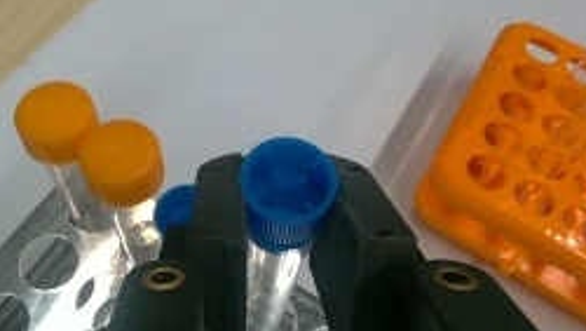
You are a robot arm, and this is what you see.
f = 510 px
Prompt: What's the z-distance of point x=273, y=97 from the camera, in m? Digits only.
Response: 0.298

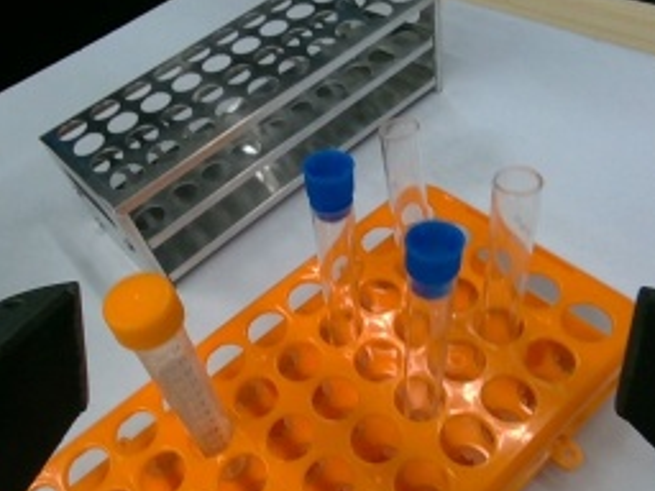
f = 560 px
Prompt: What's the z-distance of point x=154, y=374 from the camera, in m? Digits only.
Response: 0.166

